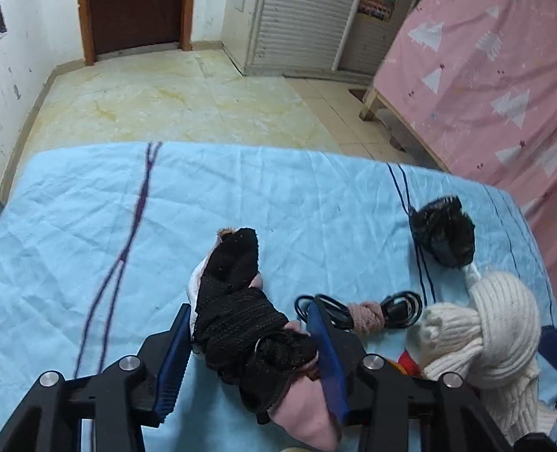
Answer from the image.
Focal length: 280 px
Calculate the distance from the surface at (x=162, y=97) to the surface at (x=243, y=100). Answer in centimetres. That's roughly 50 cm.
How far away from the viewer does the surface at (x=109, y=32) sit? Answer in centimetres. The camera is 151 cm from the surface at (x=109, y=32).
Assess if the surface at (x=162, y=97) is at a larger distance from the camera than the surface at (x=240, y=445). Yep
